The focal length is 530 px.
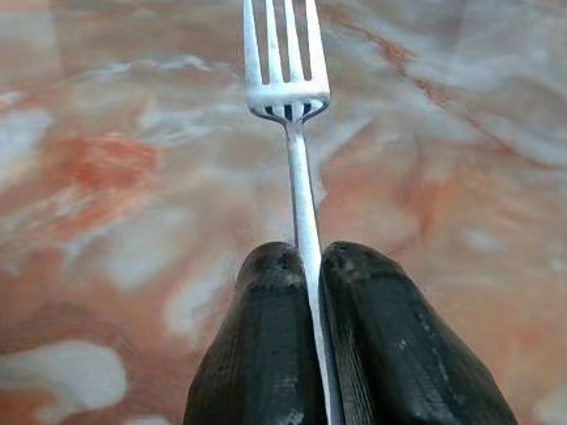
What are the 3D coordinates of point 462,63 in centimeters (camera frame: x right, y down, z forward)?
(11.1, -9.3, 33.7)

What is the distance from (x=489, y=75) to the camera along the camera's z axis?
1.062 ft

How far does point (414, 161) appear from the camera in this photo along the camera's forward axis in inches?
9.30

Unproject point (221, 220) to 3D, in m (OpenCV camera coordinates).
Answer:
(-0.023, 0.003, 0.194)

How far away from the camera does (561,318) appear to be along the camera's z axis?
167 mm

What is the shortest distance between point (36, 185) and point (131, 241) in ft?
0.177

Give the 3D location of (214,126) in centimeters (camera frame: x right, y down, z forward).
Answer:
(-3.4, -4.1, 25.1)

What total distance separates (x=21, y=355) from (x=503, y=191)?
187mm

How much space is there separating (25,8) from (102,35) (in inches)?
3.44

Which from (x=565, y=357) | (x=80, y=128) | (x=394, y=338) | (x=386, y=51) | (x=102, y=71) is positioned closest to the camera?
(x=394, y=338)

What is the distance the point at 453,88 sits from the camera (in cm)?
30.4

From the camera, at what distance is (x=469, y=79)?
0.318m

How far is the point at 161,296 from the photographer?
162 millimetres

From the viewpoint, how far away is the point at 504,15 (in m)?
0.429

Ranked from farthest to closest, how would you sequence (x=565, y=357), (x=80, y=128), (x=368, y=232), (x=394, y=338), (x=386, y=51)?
1. (x=386, y=51)
2. (x=80, y=128)
3. (x=368, y=232)
4. (x=565, y=357)
5. (x=394, y=338)

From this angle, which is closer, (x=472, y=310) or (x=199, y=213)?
(x=472, y=310)

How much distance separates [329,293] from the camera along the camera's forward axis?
87mm

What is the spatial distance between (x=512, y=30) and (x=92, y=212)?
340 millimetres

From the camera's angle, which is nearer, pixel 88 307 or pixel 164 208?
pixel 88 307

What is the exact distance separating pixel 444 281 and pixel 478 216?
44mm

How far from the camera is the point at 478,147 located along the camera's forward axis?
0.251m

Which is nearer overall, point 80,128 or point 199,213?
point 199,213

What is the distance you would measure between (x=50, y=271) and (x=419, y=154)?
16.2 cm
